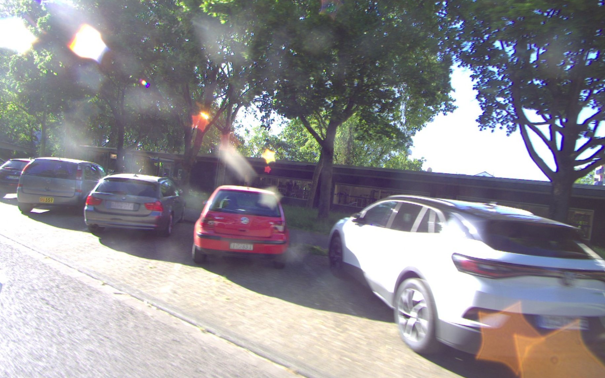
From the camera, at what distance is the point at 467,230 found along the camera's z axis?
3.13m

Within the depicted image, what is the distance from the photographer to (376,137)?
14205mm

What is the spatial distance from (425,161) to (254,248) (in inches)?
2527

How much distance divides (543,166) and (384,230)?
28.4 feet

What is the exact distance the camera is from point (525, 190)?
762 inches

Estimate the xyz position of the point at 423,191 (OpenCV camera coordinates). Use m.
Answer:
(8.93, 0.19, 23.86)

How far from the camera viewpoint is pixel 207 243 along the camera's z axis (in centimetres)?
542

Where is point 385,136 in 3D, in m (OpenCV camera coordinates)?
(3.12, -1.90, 12.28)

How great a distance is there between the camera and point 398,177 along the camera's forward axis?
2285 cm

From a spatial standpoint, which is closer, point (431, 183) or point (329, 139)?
point (329, 139)

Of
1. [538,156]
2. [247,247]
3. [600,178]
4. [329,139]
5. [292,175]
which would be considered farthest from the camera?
[600,178]

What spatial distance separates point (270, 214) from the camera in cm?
578

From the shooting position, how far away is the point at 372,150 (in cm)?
5124

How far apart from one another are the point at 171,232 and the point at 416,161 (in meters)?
59.5

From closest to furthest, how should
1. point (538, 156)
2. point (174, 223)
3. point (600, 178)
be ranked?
point (174, 223) → point (538, 156) → point (600, 178)

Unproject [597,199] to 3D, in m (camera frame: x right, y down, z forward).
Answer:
(17.40, 0.59, 18.93)

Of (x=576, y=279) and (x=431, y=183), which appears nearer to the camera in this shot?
(x=576, y=279)

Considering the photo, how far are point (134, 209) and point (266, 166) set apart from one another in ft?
71.1

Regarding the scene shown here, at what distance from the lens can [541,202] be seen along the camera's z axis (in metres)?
20.3

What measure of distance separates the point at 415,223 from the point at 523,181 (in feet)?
63.3

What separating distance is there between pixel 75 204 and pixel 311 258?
23.2 feet

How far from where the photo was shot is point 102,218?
6950 mm

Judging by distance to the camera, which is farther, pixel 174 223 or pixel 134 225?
pixel 174 223
